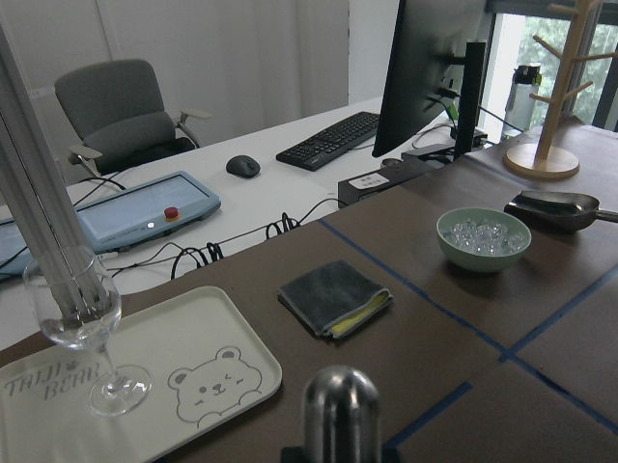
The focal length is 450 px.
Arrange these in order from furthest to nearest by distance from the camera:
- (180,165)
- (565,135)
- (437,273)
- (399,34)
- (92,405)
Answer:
(180,165) > (565,135) > (399,34) > (437,273) > (92,405)

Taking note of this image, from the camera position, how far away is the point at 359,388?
0.138 m

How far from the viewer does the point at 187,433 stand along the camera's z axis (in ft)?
1.462

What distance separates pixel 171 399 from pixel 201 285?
164 mm

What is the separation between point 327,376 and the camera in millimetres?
142

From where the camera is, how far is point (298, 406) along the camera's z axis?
1.533ft

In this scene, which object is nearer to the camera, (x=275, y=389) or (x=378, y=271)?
(x=275, y=389)

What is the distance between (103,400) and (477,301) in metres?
0.448

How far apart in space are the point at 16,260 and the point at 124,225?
0.185 metres

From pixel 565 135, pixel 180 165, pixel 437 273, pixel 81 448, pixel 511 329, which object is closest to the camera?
pixel 81 448

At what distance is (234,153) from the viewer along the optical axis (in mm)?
1045

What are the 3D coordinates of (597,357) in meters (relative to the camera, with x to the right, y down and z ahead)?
(0.323, 0.138, 0.502)

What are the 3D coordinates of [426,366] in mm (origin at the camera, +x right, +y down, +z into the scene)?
(129, 146, 498)

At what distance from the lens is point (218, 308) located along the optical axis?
1.848 feet

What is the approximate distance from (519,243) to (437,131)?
600mm

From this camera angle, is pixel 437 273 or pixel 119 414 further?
pixel 437 273

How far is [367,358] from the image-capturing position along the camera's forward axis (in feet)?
1.663

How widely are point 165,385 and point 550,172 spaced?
0.700 metres

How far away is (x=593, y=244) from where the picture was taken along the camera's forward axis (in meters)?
0.639

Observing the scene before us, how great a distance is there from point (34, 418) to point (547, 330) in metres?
0.572

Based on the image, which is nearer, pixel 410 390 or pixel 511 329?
pixel 410 390

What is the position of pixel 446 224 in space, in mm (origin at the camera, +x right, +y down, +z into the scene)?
(192, -14, 629)

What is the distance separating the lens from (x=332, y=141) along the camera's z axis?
1.061 m
